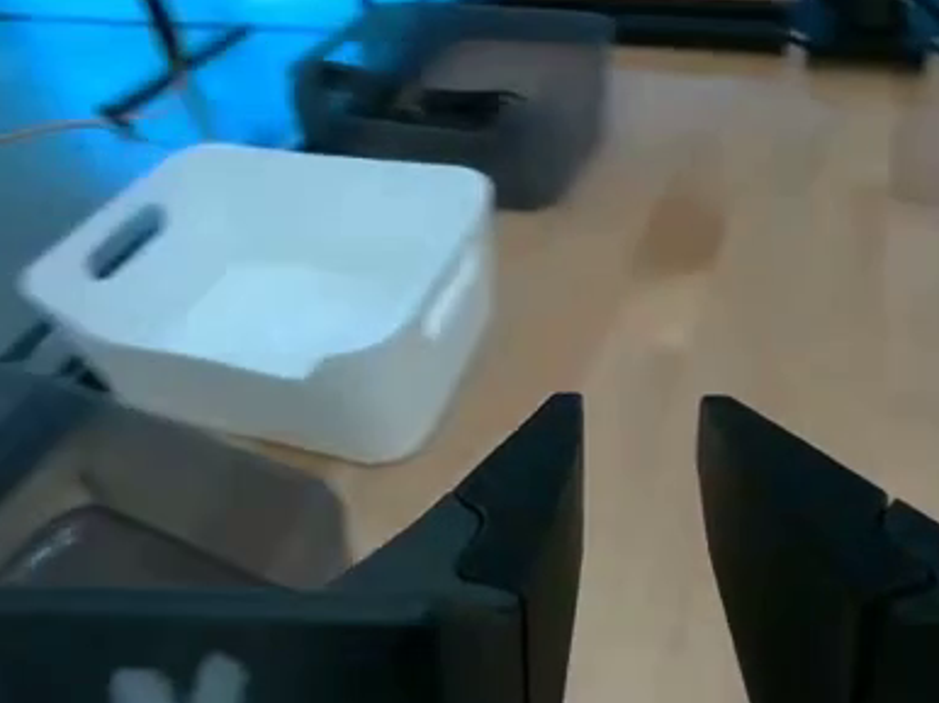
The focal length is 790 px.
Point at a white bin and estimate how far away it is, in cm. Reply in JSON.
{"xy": [285, 322], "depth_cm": 44.2}
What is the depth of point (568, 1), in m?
0.75
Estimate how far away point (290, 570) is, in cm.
31.7
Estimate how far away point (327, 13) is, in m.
3.28
